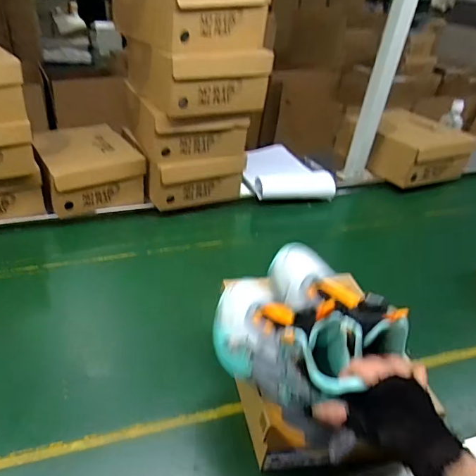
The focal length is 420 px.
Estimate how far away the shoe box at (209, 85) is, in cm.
106.2
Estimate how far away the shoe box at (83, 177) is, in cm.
118.2
